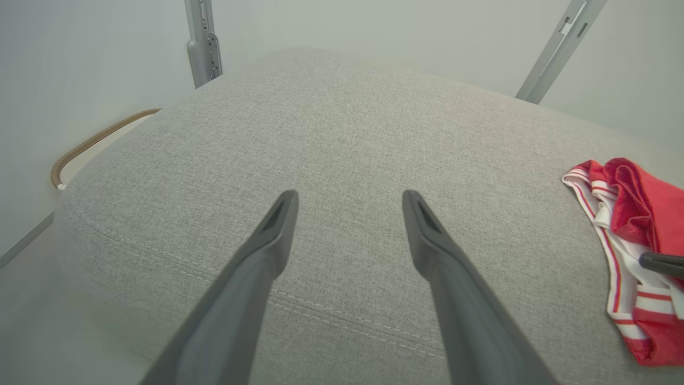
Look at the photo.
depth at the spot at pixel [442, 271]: 7.0 cm.
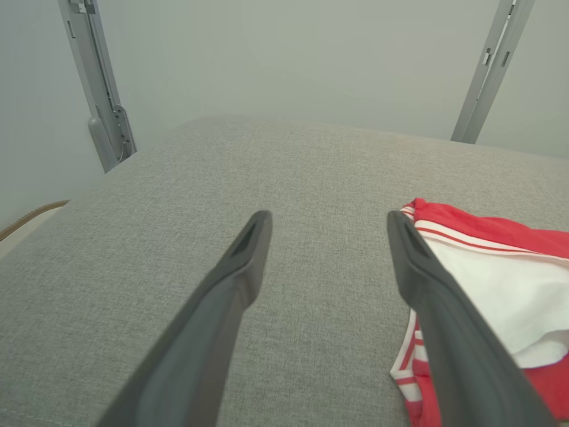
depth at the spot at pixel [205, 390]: 6.4 cm.
